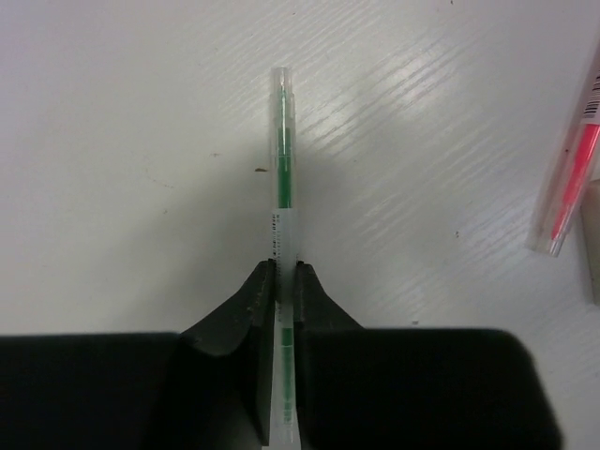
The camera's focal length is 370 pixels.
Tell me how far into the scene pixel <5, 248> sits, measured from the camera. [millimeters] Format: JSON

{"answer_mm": 150}

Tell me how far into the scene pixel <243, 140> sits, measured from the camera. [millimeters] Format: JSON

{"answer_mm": 144}

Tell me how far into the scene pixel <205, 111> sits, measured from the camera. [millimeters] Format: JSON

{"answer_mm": 143}

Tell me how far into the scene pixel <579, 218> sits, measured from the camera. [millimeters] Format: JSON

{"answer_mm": 149}

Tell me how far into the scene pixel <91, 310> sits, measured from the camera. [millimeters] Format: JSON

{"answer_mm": 154}

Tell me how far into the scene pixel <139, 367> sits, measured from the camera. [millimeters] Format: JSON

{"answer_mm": 36}

